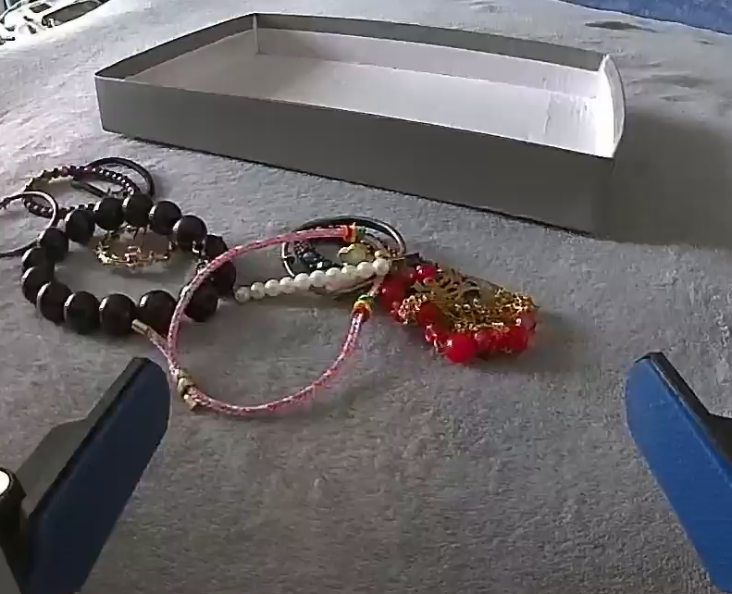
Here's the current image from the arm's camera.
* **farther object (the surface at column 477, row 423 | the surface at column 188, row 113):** The surface at column 188, row 113.
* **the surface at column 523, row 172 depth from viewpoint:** 23.2 cm.
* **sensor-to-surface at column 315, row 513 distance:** 13.5 cm.
